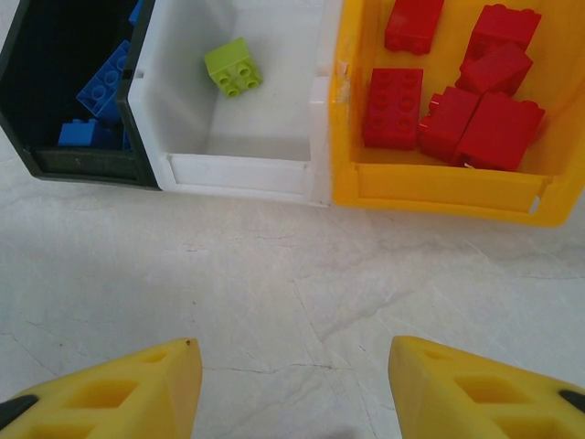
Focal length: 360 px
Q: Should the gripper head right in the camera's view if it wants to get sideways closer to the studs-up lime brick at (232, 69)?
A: no
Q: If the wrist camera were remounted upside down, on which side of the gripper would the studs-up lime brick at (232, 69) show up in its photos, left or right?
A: right
